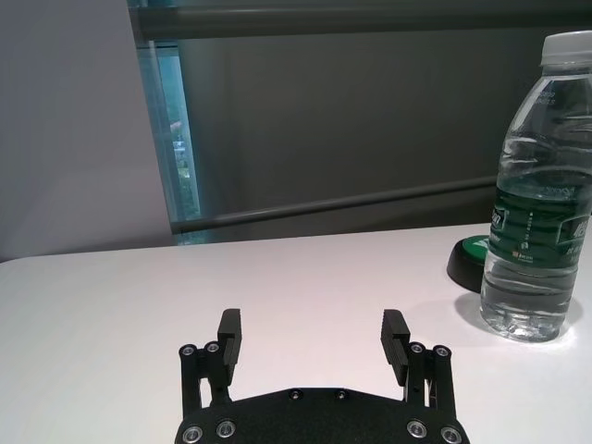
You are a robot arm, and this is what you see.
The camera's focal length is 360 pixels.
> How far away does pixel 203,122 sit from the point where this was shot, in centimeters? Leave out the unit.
85.8
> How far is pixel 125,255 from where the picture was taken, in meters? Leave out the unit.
0.490
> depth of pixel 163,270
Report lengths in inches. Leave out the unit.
17.5
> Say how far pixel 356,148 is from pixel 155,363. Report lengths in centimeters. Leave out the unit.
76.9
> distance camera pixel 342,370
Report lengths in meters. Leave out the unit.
0.274
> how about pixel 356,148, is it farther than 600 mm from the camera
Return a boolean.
true
